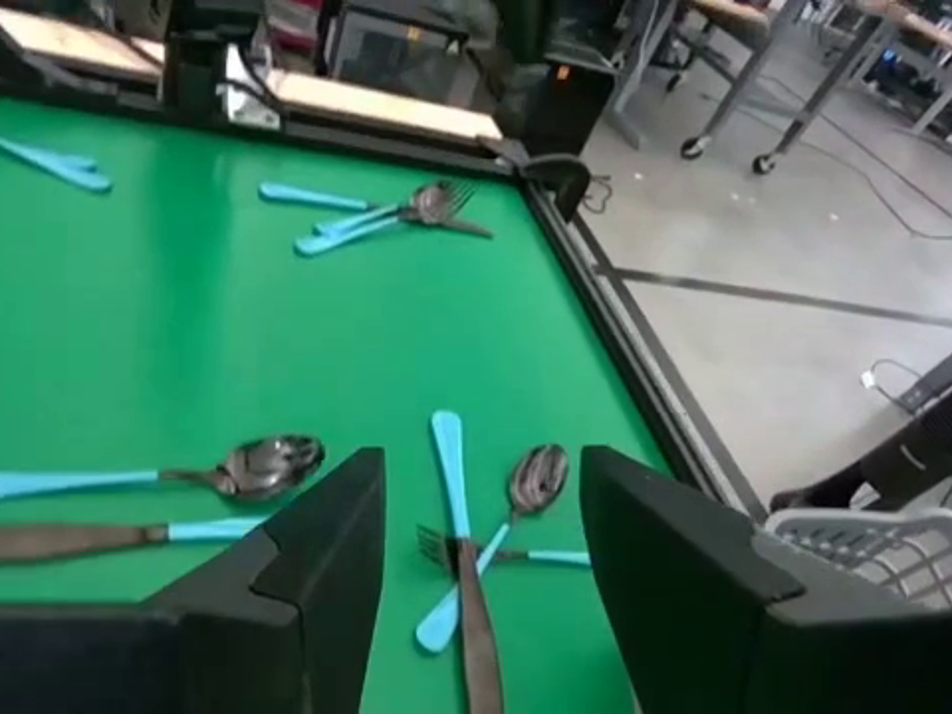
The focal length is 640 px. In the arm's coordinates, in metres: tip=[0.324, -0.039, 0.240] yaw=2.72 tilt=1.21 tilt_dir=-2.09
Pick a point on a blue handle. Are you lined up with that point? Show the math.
Blue handle: at (465, 520)
Going straight down, the gripper lands: below the image
Gap right in the image ≈ 0.083 m
Gap up in the image ≈ 0.160 m
Image right, in the arm's axes = (cos(yaw), sin(yaw)) = (cos(2.72), sin(2.72)) = (-0.912, 0.409)
Image up, in the arm's axes = (-sin(yaw), cos(yaw)) = (-0.409, -0.912)
Move = gap right × image right + gap up × image up = 0.083 × (-0.912, 0.409) + 0.160 × (-0.409, -0.912) = (-0.141, -0.112) m
Target = tip + move = (0.324, -0.039) + (-0.141, -0.112) = (0.183, -0.151) m
Length of the move = √((-0.141)² + (-0.112)²) = 0.180 m
Lined up (within 0.02 m)? 0.180 ≥ 0.02, so no
